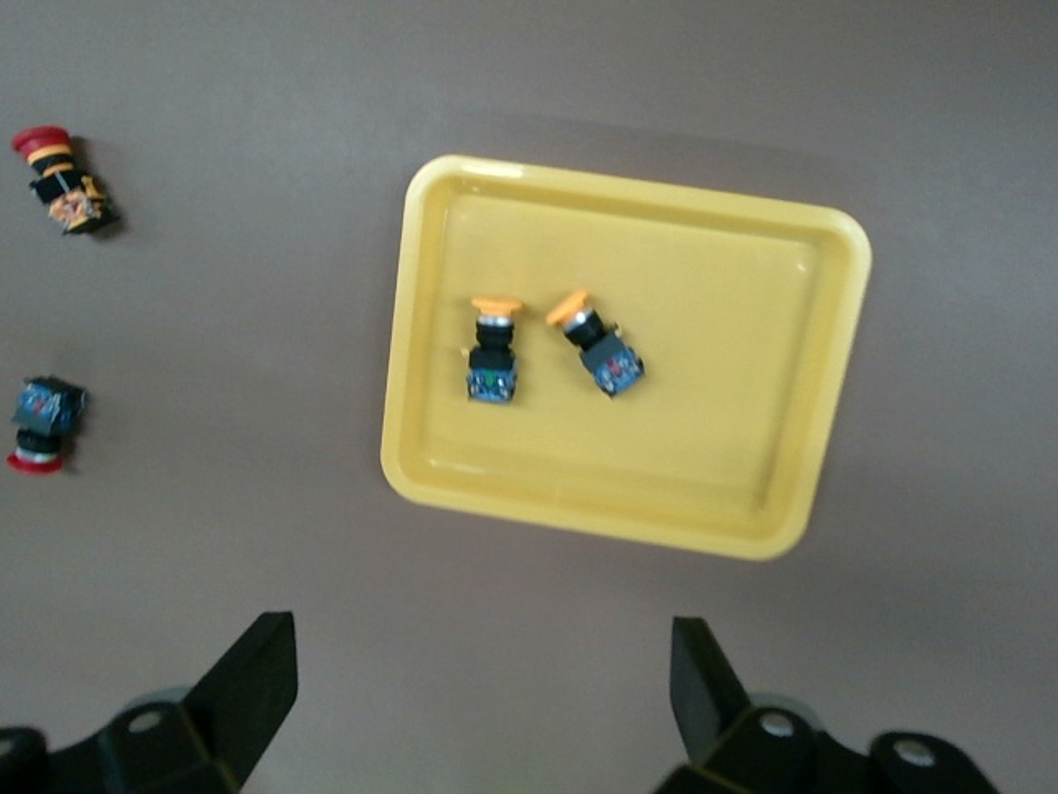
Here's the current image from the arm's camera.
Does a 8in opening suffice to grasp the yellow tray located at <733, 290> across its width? No.
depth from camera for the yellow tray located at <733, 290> 0.481m.
